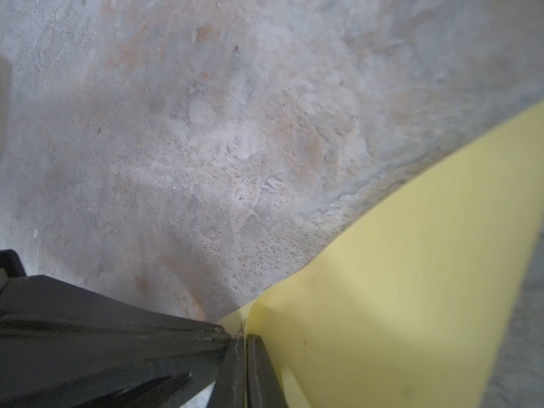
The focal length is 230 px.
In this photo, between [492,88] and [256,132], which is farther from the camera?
[256,132]

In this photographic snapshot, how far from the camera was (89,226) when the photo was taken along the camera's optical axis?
143 millimetres

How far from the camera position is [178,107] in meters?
0.11

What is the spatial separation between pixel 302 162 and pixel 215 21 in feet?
0.25

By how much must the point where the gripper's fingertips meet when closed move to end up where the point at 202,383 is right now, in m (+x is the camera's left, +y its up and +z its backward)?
(0.017, -0.011, 0.007)

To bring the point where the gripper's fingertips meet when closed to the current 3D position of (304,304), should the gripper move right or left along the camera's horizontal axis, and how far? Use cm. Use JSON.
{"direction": "right", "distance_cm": 2.3}

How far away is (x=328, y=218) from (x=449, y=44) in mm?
58

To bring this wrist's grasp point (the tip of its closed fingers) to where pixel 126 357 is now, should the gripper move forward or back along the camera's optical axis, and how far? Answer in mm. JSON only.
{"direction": "back", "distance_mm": 28}

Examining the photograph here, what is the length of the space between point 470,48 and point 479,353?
80mm

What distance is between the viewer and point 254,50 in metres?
0.10

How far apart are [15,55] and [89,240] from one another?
190 millimetres

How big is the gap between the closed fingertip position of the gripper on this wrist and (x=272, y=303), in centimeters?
2.1

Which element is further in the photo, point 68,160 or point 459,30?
point 68,160

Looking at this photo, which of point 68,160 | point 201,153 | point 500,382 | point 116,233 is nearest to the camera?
point 500,382

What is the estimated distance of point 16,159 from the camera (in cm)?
18.7

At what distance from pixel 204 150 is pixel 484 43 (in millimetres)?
98

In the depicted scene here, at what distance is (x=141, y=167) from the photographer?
4.87 inches

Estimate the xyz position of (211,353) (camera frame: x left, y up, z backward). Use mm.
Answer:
(23, -54, -83)

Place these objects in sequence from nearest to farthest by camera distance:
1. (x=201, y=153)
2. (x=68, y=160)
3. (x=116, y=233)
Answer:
(x=201, y=153)
(x=116, y=233)
(x=68, y=160)

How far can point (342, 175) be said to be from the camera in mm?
85

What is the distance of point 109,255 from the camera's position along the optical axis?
134 mm

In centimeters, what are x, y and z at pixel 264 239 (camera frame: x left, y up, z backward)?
(0.4, -1.4, -9.5)

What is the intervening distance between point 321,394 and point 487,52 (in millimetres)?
112

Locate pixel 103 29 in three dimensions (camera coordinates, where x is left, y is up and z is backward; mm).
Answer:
(107, 104, -138)

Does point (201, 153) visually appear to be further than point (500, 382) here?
Yes

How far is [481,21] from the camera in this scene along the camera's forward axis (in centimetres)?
7.4

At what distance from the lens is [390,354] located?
7.6 centimetres
